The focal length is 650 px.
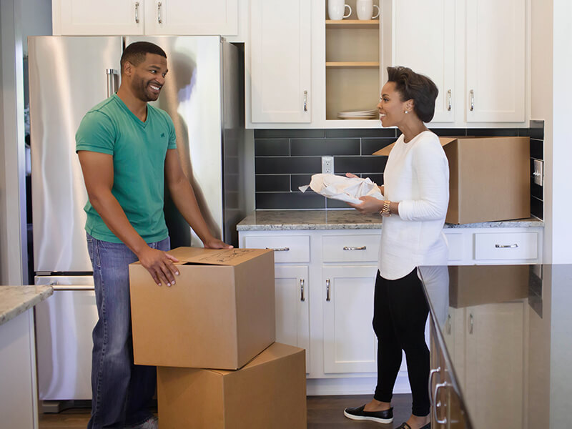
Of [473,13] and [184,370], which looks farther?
[473,13]

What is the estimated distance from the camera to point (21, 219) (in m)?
3.07

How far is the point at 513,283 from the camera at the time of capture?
165 centimetres

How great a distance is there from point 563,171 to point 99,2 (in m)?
2.30

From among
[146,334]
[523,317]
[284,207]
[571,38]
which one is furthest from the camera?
[284,207]

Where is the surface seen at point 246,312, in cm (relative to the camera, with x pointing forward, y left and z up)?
(210, 13, -32)

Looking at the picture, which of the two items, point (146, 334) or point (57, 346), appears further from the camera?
point (57, 346)

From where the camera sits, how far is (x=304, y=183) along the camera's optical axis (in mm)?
3543

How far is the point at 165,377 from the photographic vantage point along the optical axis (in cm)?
226

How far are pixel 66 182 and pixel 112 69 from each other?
53 centimetres

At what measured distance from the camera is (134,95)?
2.31 meters

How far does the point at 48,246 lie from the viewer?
2.86 m

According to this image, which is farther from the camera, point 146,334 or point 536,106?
point 536,106

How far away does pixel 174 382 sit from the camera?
88.0 inches

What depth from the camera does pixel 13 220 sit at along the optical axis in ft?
10.3

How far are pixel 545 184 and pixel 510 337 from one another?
199 centimetres

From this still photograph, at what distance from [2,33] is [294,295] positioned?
1.91 metres

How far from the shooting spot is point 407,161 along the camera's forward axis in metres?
2.31

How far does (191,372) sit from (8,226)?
1.52 m

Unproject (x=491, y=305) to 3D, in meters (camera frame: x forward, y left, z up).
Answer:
(1.42, -0.45, -0.20)

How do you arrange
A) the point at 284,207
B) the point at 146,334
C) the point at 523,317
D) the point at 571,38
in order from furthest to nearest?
the point at 284,207 > the point at 571,38 > the point at 146,334 > the point at 523,317

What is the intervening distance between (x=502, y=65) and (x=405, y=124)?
1079 mm

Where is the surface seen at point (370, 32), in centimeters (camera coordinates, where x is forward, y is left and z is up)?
(351, -46, 99)
